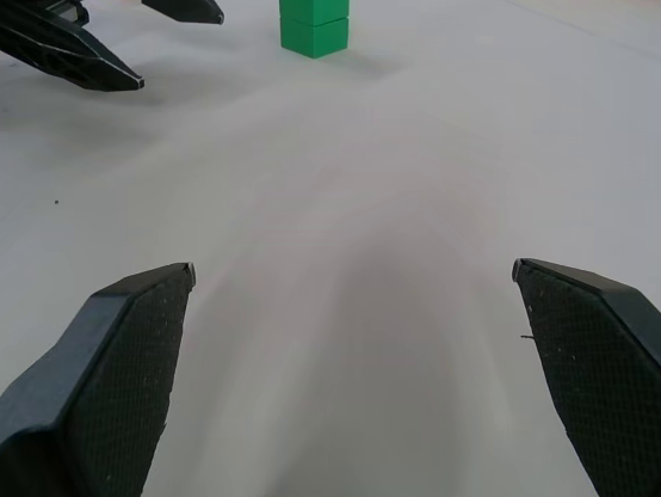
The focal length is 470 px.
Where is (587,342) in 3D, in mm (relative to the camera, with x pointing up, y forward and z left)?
(-15, 75, -42)

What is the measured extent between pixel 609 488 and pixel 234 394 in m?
0.08

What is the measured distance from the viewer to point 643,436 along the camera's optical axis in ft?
0.21

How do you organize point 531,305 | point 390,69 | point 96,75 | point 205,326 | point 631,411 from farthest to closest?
point 390,69, point 96,75, point 205,326, point 531,305, point 631,411

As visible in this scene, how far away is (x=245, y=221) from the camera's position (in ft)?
0.56

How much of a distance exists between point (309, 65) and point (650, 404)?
27.0 centimetres

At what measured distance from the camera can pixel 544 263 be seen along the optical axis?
0.316 feet

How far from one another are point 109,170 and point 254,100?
0.09m

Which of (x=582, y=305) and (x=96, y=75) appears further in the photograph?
(x=96, y=75)

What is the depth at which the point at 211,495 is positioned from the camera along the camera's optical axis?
100mm

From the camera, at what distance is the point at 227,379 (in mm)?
121

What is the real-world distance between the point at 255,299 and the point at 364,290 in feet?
0.11

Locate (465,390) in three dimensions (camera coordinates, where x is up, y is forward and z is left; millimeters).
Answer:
(-36, 119, -34)

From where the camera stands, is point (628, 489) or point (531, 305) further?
point (531, 305)

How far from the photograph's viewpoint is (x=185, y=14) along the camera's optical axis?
0.26 metres

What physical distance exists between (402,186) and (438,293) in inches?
2.41

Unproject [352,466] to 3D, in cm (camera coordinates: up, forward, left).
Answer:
(-4.9, 10.6, -0.5)

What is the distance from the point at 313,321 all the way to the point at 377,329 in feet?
0.06

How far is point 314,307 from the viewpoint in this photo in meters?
0.14

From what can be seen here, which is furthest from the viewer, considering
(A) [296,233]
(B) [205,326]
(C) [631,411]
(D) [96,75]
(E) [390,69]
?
(E) [390,69]

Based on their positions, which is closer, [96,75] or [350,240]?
[350,240]

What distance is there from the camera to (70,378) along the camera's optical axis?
60mm

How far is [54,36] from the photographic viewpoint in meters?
0.20
